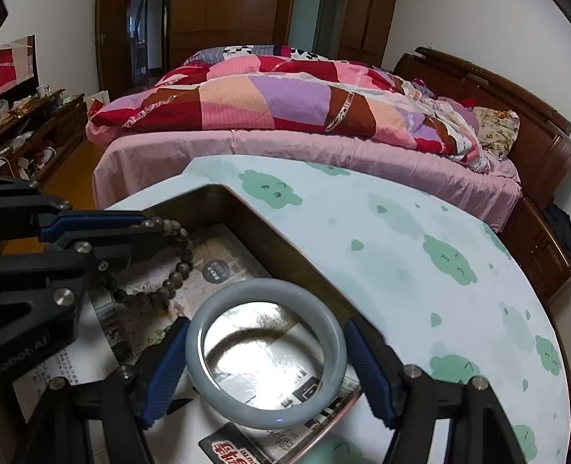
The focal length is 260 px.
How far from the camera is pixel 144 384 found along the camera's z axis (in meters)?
0.060

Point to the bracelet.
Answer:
(175, 274)

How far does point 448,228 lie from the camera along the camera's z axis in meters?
0.242

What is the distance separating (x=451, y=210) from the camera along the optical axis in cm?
27.0

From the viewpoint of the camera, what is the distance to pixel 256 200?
220 millimetres

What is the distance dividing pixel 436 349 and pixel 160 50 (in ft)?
16.194

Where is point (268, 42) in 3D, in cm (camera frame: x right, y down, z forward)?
(-14.9, -224.0, 237.6)

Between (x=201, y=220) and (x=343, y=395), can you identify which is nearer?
(x=343, y=395)

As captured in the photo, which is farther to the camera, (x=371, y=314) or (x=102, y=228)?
(x=371, y=314)

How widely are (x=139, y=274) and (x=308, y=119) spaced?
695mm

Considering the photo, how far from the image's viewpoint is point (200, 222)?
0.178 m

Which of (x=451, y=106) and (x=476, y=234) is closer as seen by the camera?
(x=476, y=234)

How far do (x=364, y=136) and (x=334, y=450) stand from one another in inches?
33.21

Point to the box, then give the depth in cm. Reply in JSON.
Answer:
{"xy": [274, 237], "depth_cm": 14.5}

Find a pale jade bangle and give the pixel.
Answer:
(267, 411)

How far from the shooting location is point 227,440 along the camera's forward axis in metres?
0.092

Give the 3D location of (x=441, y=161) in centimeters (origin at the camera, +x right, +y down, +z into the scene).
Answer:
(61.9, -29.1, 84.9)

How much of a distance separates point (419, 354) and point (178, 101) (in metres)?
0.784

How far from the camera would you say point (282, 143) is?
68.8cm

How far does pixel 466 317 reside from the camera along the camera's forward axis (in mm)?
167
